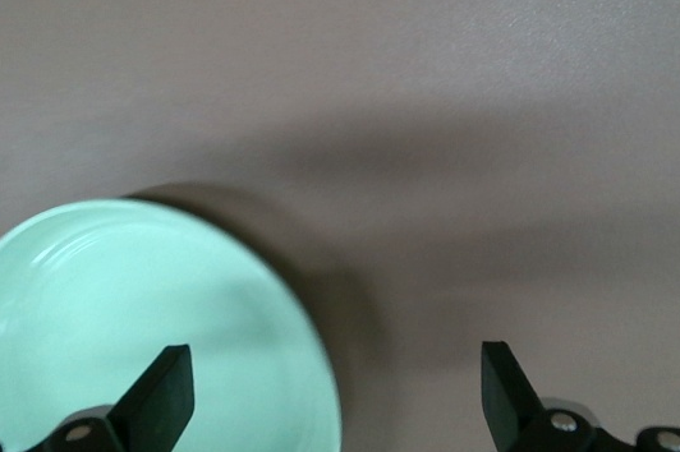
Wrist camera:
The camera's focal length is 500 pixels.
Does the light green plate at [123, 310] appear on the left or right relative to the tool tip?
left
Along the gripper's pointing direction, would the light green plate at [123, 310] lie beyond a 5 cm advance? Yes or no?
yes
